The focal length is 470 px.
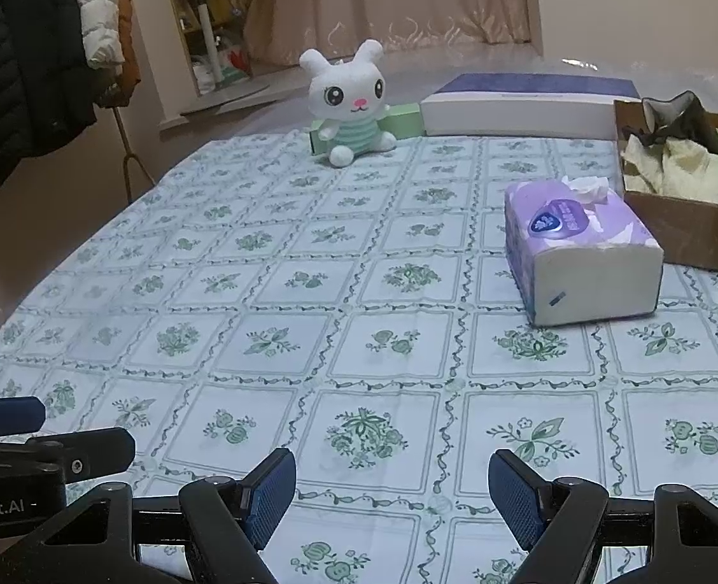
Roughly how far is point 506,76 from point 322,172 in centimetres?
43.8

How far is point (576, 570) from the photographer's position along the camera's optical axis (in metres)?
0.056

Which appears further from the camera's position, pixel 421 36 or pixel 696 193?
pixel 421 36

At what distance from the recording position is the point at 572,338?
1.021 ft

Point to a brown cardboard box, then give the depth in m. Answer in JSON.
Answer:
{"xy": [685, 220], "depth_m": 0.329}

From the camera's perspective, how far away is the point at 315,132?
76.6 cm

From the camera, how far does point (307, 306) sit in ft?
1.356

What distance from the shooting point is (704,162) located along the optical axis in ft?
1.329

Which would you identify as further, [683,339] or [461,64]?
[461,64]

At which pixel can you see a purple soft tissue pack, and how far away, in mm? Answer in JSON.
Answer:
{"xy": [577, 242], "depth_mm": 292}

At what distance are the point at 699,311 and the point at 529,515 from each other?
314 millimetres

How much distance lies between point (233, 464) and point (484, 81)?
0.790 m

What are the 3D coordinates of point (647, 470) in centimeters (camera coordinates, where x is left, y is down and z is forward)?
(-15.7, 9.5, 21.3)

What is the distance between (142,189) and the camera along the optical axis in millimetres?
1760

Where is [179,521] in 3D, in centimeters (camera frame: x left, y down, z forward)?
(3.6, 4.4, 8.2)

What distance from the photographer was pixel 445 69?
1348 mm

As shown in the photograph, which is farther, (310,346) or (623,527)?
(310,346)

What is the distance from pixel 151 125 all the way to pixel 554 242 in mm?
1877

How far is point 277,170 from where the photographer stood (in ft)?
2.434
